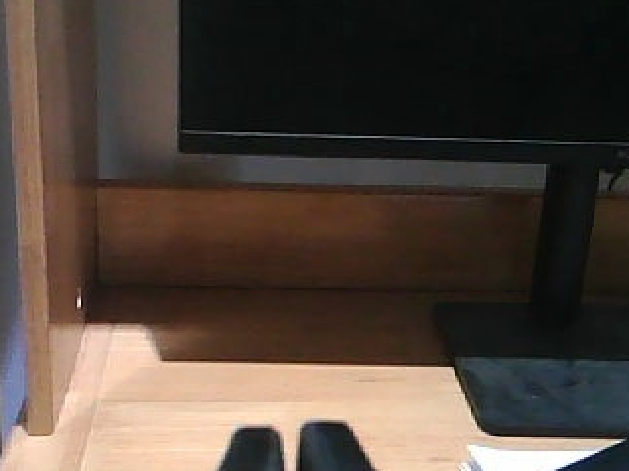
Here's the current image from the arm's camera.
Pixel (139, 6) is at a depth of 70.2 cm.
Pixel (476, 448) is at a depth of 52.2 cm.
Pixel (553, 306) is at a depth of 68.1 cm.
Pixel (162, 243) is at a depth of 74.1 cm.
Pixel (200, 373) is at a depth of 59.8 cm.
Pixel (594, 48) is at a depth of 55.7 cm.
